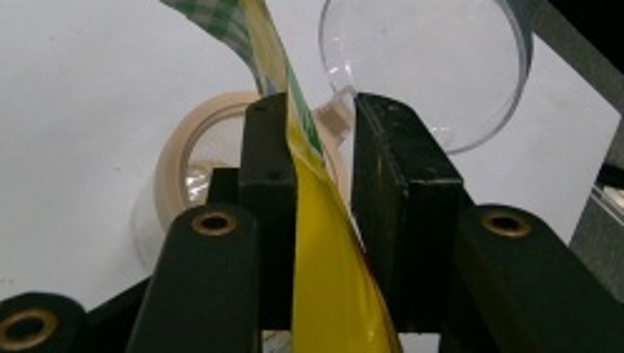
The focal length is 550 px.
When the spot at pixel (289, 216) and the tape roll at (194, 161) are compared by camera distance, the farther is the tape roll at (194, 161).
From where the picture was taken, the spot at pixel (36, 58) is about 11.2 in away.
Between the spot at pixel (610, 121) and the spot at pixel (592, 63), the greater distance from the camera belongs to the spot at pixel (592, 63).
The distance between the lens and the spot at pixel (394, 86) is 8.5 in.
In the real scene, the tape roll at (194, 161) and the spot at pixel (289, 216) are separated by 5.9 in, point to point.
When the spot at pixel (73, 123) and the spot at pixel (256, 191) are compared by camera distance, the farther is the spot at pixel (73, 123).
